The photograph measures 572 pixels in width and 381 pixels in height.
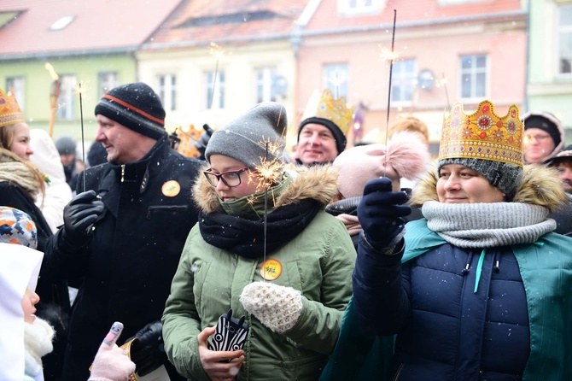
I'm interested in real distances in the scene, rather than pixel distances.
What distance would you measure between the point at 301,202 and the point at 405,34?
1922 centimetres

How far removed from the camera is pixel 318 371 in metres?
3.19

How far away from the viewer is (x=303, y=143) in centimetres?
505

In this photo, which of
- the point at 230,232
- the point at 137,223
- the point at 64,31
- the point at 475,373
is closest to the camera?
the point at 475,373

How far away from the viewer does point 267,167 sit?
3221mm

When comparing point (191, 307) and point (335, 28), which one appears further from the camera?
point (335, 28)

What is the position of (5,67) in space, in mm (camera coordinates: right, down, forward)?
(-8221, -3591, 20203)

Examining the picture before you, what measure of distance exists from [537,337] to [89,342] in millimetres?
2506

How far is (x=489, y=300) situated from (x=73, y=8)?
18833 millimetres

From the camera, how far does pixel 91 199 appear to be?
3838 mm

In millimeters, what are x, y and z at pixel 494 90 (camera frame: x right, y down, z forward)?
(6479, -3113, 21391)

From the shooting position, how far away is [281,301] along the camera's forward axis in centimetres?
284

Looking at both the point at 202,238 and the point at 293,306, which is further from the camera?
the point at 202,238

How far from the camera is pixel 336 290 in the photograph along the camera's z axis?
3.17 metres

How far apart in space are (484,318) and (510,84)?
65.9ft

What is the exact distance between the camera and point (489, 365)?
106 inches

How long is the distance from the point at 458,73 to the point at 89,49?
12.3 metres

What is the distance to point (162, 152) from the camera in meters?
4.25

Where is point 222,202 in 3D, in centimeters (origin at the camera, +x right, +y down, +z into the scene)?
(-31, 6, 331)

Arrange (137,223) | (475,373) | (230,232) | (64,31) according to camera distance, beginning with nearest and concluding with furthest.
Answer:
(475,373)
(230,232)
(137,223)
(64,31)

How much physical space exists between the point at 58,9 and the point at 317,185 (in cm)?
1506

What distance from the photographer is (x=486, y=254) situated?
2.85m

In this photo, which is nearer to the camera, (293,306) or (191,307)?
(293,306)
